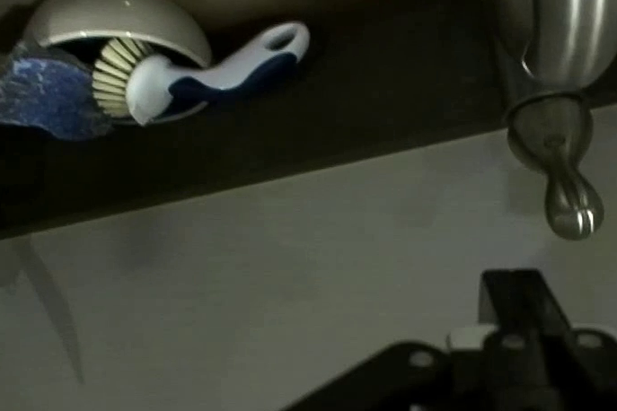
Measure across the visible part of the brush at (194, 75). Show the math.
Actual size ≈ 13.9 cm
Edges: (92, 85), (294, 67)
Apparent size = √((294 - 92)² + (85 - 67)²) = 203 px
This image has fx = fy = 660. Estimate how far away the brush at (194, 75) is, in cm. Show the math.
Distance from the camera = focal length × actual size / apparent size = 660 × 13.9 / 203 = 45.2 cm
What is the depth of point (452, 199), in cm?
50.9
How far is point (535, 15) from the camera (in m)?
0.234
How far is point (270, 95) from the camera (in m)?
0.529
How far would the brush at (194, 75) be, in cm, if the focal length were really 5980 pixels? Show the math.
Distance from the camera = focal length × actual size / apparent size = 5980 × 13.9 / 203 = 409.5 cm
